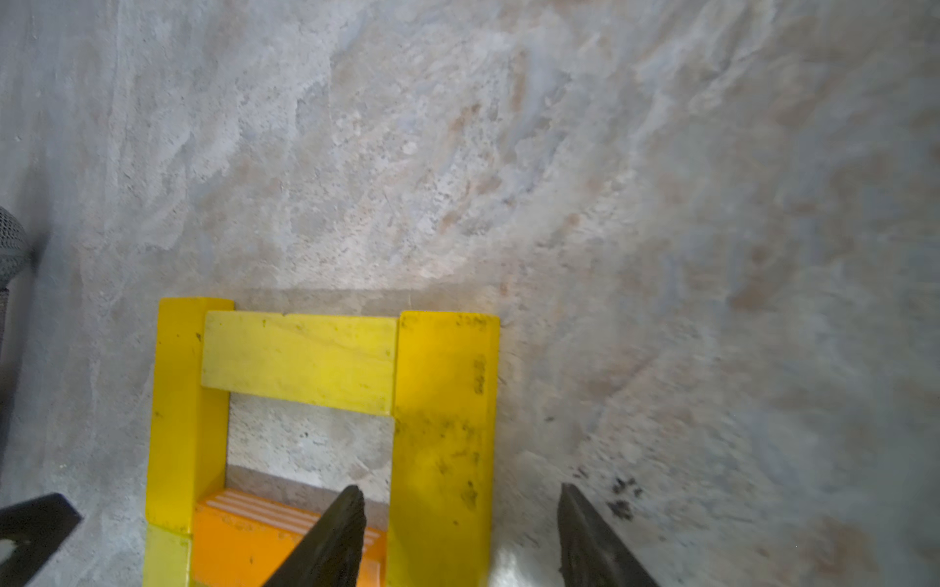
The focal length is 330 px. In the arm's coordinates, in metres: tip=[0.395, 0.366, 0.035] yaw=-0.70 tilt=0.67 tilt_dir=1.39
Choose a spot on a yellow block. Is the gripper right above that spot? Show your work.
Yellow block: at (443, 421)
Where the gripper would land: (460, 495)
Error right in the picture ≈ -0.005 m
Error up in the picture ≈ 0.019 m
Picture right, in the arm's axes = (cos(yaw), sin(yaw)) = (cos(-0.70), sin(-0.70)) = (0.765, -0.644)
Picture up, in the arm's axes = (-sin(yaw), cos(yaw)) = (0.644, 0.765)
Move = error right × picture right + error up × picture up = -0.005 × (0.765, -0.644) + 0.019 × (0.644, 0.765) = (0.008, 0.018) m
Goal = tip + move = (0.395, 0.366) + (0.008, 0.018) = (0.403, 0.384) m
Length of the move = √(0.008² + 0.018²) = 0.01970 m
Lined up (within 0.02 m)? 0.01970 < 0.02, so yes
